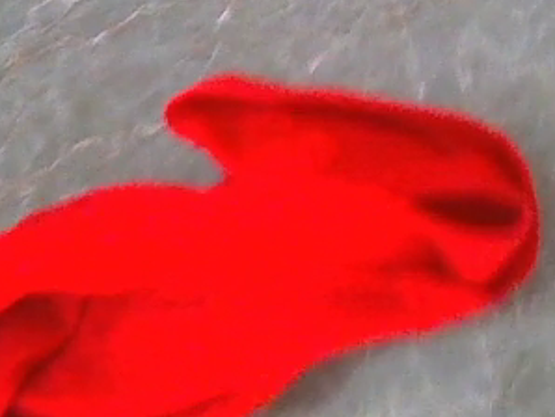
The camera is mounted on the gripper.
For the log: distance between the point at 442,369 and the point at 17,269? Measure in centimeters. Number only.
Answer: 11.5
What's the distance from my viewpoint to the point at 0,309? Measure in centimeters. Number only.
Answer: 21.2
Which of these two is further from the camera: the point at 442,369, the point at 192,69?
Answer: point at 192,69
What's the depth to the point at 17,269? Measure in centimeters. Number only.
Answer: 19.9
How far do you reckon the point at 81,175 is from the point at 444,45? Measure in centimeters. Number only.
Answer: 13.3
